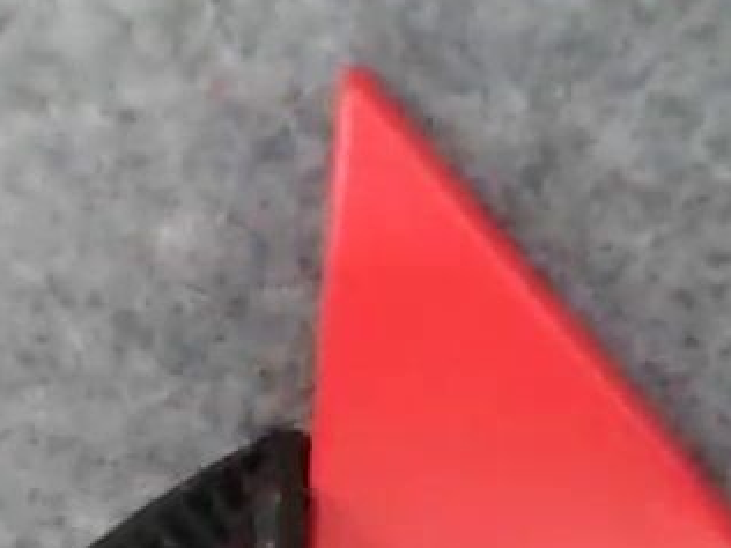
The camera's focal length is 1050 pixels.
depth at point (x=609, y=82) (cm): 10
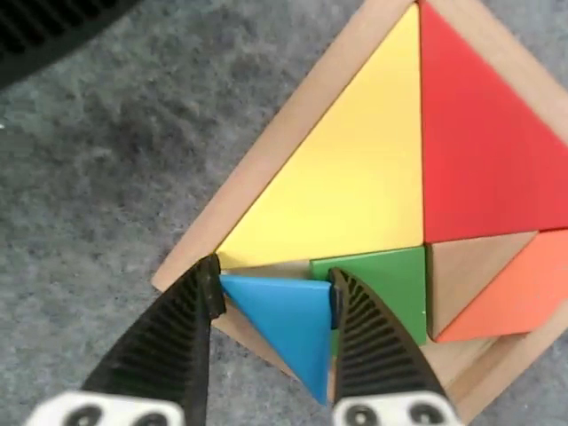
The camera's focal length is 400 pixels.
depth at the square wooden tray near (x=266, y=150) (cm): 12
